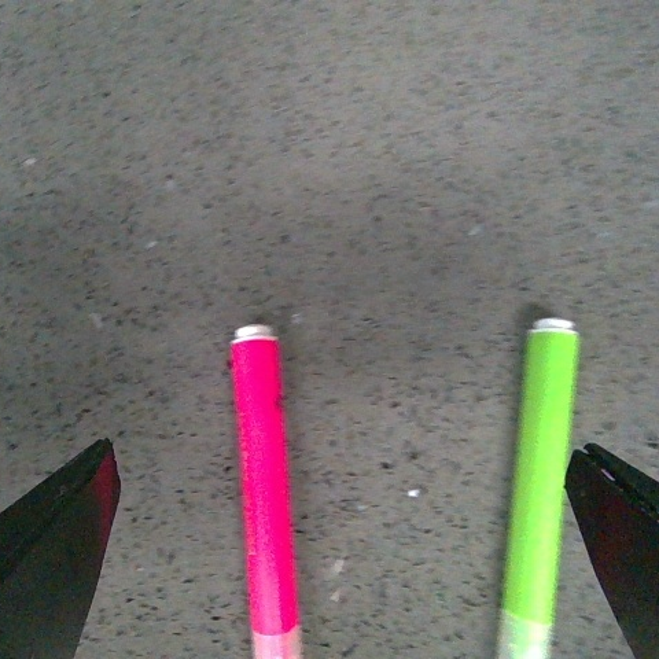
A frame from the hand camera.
> A vertical partition drawn in the image halfway between the pink pen at pixel (273, 596) and the green marker at pixel (553, 339) splits the picture in two. Which part holds the green marker at pixel (553, 339): left or right?
right
> Would it be a mistake to describe the green marker at pixel (553, 339) as being to the right of the pink pen at pixel (273, 596) in this photo?
no
> If you slide a sheet of paper down over the printed photo from its top edge, which of the pink pen at pixel (273, 596) or the green marker at pixel (553, 339) gets hidden first?
the green marker
> In a top-to-bottom list of what's in the photo, would the pink pen at pixel (273, 596) be placed after the green marker at pixel (553, 339)?
yes
